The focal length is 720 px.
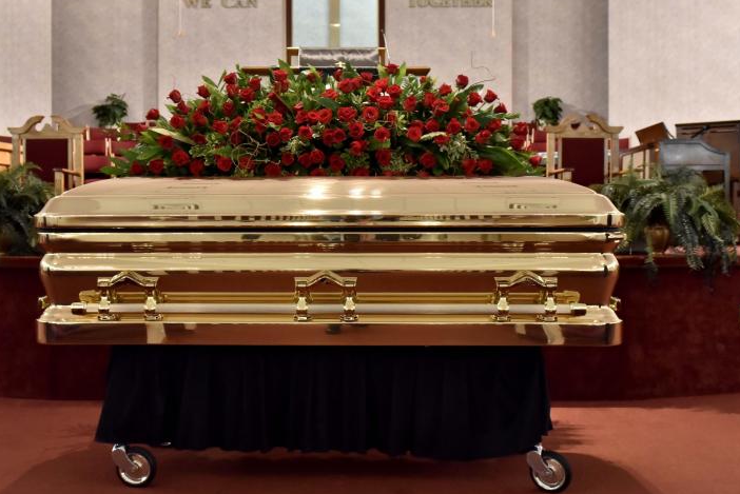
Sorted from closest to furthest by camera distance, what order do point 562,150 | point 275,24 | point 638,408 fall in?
point 638,408, point 562,150, point 275,24

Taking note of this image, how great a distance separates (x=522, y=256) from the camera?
1.92 metres

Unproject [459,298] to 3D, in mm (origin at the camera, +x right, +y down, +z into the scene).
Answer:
(236, 136, 1943)

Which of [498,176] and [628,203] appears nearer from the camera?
[498,176]

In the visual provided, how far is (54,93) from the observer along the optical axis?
420 inches

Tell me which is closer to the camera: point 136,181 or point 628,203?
point 136,181

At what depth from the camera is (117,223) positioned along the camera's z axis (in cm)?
191

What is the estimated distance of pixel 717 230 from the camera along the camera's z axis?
10.6 ft

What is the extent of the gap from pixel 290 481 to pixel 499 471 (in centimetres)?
67

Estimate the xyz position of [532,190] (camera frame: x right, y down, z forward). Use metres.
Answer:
(0.44, -0.16, 1.97)

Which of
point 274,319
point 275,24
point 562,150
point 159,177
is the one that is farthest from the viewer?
point 275,24

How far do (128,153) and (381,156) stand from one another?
874 millimetres

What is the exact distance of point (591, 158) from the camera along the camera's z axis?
22.0 ft

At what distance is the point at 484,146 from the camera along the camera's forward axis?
7.86ft

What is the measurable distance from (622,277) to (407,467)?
1.47 metres

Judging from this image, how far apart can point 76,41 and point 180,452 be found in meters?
9.78

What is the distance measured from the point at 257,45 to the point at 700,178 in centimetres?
835

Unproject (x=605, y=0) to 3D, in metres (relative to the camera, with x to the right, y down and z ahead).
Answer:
(3.62, -3.80, 11.11)

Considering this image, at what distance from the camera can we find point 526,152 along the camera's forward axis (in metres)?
2.51

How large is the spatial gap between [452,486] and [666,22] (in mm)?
9088

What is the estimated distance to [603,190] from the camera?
342cm

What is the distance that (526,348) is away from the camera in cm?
220

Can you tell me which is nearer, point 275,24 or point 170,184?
point 170,184
